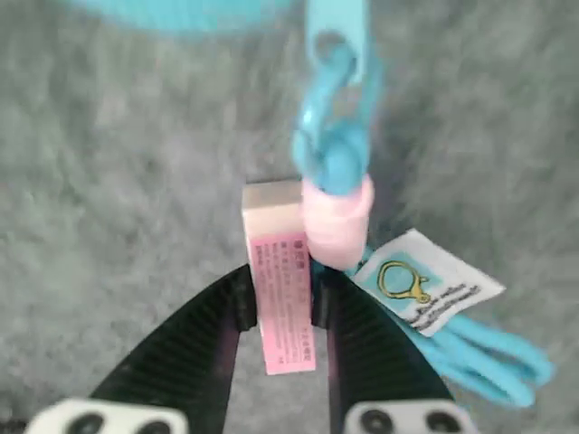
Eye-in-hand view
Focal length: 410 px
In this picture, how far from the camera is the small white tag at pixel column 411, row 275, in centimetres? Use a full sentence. The distance from the camera to the small white tag at pixel column 411, row 275 is 12.4 centimetres.
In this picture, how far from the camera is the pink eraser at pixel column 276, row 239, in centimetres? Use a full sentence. The distance from the camera to the pink eraser at pixel column 276, row 239 is 11.0 centimetres.
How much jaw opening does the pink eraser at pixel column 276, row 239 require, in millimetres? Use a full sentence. For the pink eraser at pixel column 276, row 239, the width is 16 millimetres.
